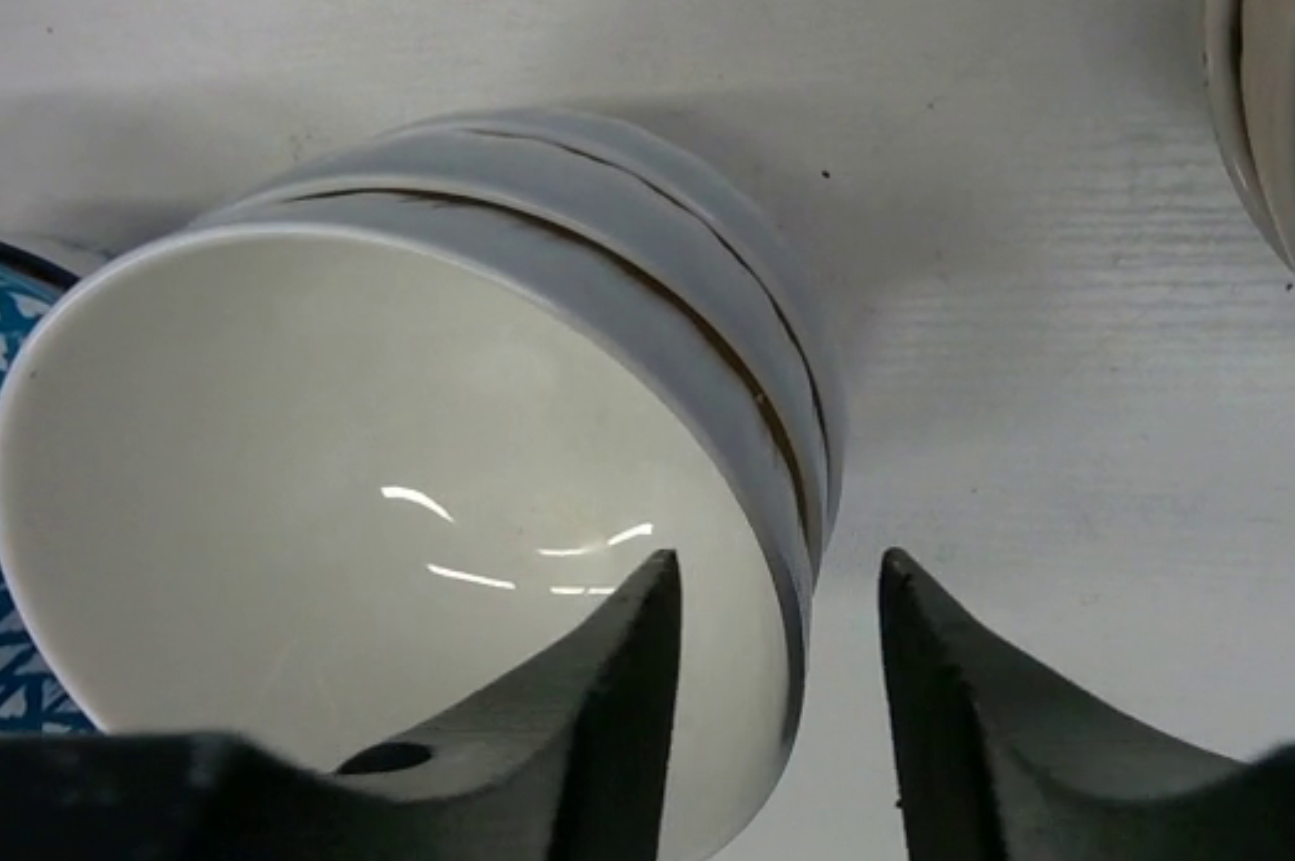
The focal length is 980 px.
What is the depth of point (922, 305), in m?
0.224
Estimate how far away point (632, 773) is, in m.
0.099
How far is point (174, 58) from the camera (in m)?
0.227
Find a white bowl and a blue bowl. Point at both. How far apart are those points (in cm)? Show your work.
White bowl: pixel (236, 575), depth ≈ 17.0 cm
Blue bowl: pixel (21, 283), depth ≈ 18.8 cm
Difference across the image ≈ 7.6 cm
Depth difference = 18.8 - 17.0 = 1.8 cm
Distance = sqrt(difference across the image^2 + depth difference^2) = sqrt(7.6^2 + 1.8^2) = 7.8 cm
